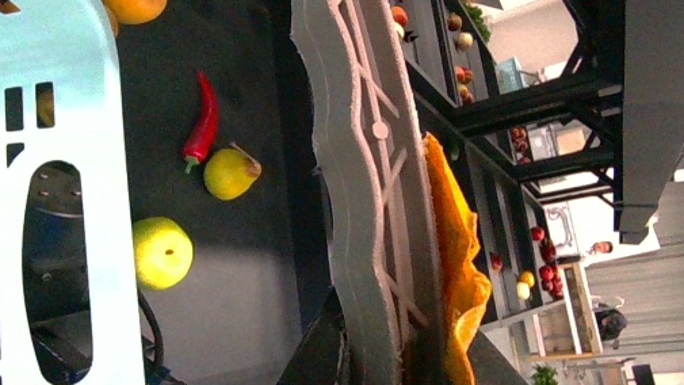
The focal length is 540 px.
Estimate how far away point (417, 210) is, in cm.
8.4
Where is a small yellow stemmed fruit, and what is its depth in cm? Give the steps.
Pixel: (232, 172)
Endpoints: (212, 195), (245, 153)
Size in pixels = sqrt((245 - 212)^2 + (195 - 153)^2) = 53 px
Actual size ≈ 7.5 cm
Distance = focal length * actual size / size in pixels = 540 * 7.5 / 53 = 76.4 cm
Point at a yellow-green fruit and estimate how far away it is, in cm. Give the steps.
Pixel: (160, 250)
Endpoints: (161, 217), (167, 289)
Size in pixels = sqrt((167 - 161)^2 + (289 - 217)^2) = 72 px
Actual size ≈ 7.8 cm
Distance = focal length * actual size / size in pixels = 540 * 7.8 / 72 = 58.5 cm
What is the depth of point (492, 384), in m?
0.068
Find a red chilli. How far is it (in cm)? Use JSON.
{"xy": [201, 121], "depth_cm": 75.0}
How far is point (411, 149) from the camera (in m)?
0.087
